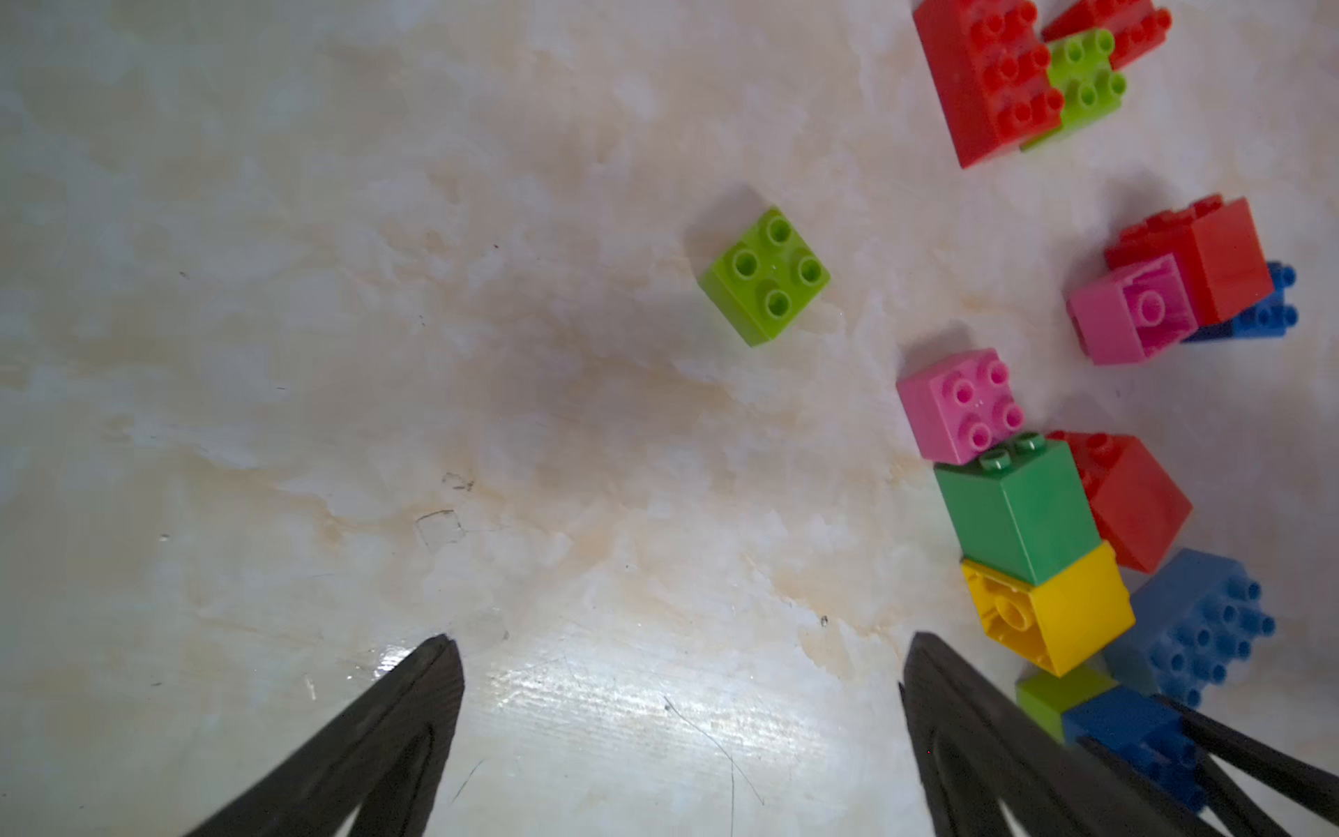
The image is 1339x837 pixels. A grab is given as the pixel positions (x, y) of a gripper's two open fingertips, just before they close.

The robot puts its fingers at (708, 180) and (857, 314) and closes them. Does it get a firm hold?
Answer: Yes

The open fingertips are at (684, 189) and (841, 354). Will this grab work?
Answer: Yes

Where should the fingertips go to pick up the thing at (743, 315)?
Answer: [[704, 337], [808, 234]]

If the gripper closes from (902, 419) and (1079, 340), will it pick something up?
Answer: No

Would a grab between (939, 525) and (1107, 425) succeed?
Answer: Yes

